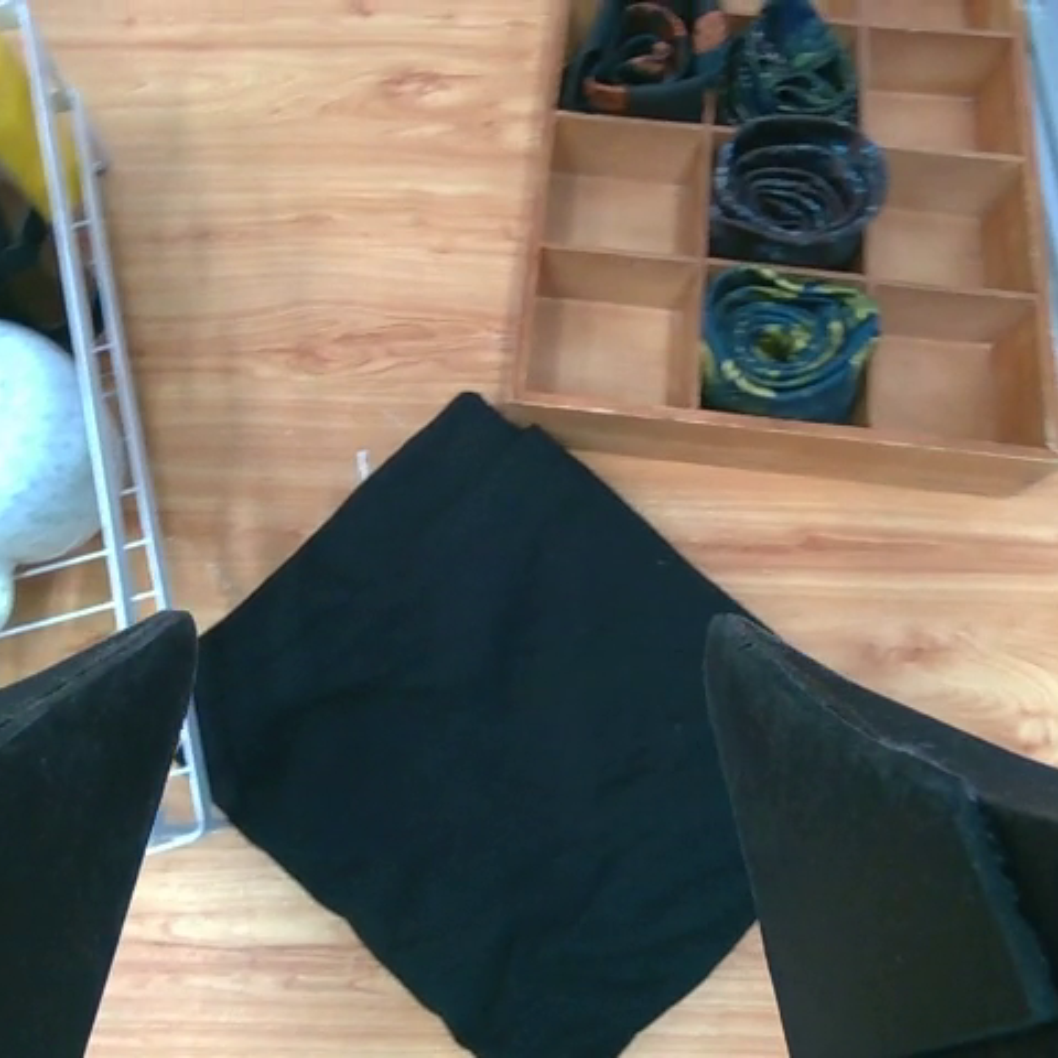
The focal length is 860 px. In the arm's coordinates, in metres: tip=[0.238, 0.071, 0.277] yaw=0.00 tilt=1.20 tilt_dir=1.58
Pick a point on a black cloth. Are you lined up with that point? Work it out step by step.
Black cloth: pixel (468, 684)
Spot straight below the gripper: (473, 748)
Offset right in the image ≈ -0.002 m
Offset up in the image ≈ 0.028 m
Image right, in the arm's axes = (cos(yaw), sin(yaw)) = (cos(0.00), sin(0.00)) = (1.000, 0.000)
Image up, in the arm's axes = (-sin(yaw), cos(yaw)) = (0.000, 1.000)
Move = offset right · image right + offset up · image up = -0.002 · (1.000, 0.000) + 0.028 · (0.000, 1.000) = (-0.002, 0.028) m
Target = tip + move = (0.238, 0.071) + (-0.002, 0.028) = (0.236, 0.099) m
Distance to move = √((-0.002)² + 0.028²) = 0.028 m
Lined up (within 0.02 m)? 0.028 ≥ 0.02, so no
